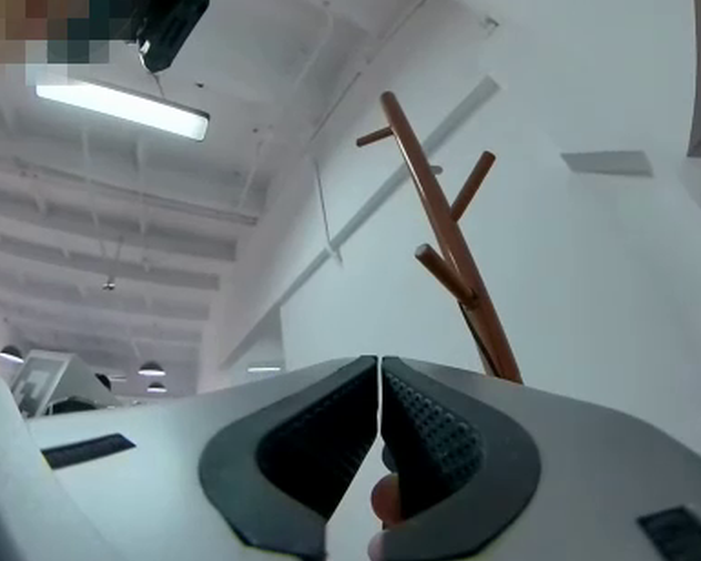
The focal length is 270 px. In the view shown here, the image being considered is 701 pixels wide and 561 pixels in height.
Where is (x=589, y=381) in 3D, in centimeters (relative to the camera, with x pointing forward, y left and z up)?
(54.7, -58.2, -29.1)

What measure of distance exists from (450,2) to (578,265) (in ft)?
4.63

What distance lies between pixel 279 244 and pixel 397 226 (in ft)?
4.44

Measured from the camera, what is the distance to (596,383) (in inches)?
20.93

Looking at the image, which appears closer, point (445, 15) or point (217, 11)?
point (445, 15)

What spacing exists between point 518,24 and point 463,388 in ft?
3.52

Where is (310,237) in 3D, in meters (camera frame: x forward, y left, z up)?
(1.822, 0.270, 0.278)

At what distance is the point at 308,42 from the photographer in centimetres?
141.7

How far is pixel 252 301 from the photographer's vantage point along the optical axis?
2.80m

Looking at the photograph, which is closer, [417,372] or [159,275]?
[417,372]

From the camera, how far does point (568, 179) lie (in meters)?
0.59

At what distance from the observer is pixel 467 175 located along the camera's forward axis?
905mm

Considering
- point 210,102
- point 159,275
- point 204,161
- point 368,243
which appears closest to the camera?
point 368,243

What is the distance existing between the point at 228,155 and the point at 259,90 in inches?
30.89

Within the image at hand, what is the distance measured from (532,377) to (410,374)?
31.45 inches

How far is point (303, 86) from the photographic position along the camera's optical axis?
5.663 feet

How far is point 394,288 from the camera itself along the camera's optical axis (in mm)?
1203

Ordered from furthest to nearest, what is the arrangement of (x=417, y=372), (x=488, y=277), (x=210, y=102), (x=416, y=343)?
(x=210, y=102) → (x=416, y=343) → (x=488, y=277) → (x=417, y=372)

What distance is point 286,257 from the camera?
83.75 inches

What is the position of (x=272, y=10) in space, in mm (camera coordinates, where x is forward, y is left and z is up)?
(1182, 563, 1614)

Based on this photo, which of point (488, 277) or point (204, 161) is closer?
point (488, 277)

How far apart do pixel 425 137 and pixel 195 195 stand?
7.922ft

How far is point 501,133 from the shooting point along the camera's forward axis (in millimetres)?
775
